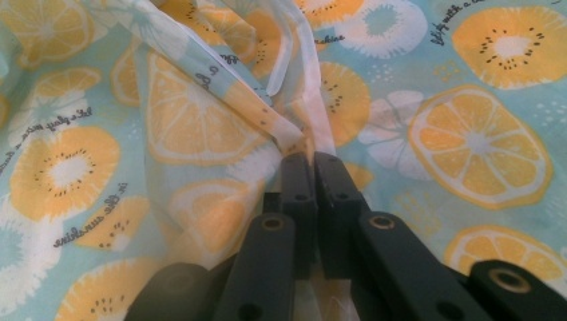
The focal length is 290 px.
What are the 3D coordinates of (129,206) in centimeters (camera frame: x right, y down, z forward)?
(-5.2, 1.6, 9.8)

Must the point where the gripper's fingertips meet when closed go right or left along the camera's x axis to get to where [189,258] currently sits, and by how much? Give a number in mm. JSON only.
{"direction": "left", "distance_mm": 37}

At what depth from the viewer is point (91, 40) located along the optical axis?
0.16m

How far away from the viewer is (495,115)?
11.9 cm

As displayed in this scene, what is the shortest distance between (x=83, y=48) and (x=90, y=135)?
0.06 metres

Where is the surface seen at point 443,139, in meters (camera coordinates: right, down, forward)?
(0.065, -0.008, 0.118)

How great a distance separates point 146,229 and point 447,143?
0.383ft

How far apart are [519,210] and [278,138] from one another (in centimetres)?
9.0

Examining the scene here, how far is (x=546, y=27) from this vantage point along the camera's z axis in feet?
0.44

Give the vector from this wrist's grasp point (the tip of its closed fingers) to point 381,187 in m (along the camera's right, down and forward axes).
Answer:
(0.030, 0.004, 0.002)

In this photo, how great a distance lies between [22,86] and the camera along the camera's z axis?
6.00 inches

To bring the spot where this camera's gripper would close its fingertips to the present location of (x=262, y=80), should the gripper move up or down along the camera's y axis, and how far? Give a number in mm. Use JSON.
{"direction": "up", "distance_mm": 43}

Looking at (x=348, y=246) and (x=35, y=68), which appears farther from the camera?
(x=35, y=68)

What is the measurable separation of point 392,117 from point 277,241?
87 millimetres

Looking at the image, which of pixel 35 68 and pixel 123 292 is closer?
pixel 123 292

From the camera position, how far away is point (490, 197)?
107 millimetres

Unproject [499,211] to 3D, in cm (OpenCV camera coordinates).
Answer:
(7.8, 1.9, 10.4)

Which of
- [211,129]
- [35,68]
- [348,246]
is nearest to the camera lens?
[348,246]

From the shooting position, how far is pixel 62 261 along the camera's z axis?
108mm

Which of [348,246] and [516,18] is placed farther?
[516,18]

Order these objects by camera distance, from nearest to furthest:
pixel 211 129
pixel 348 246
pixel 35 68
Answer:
pixel 348 246 → pixel 211 129 → pixel 35 68

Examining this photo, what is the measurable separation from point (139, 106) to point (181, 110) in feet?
0.10

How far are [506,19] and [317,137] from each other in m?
0.12

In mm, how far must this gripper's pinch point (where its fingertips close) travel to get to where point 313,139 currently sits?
15

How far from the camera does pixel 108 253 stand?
0.355 feet

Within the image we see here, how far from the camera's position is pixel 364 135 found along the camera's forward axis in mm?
125

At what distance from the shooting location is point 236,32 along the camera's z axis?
15.4cm
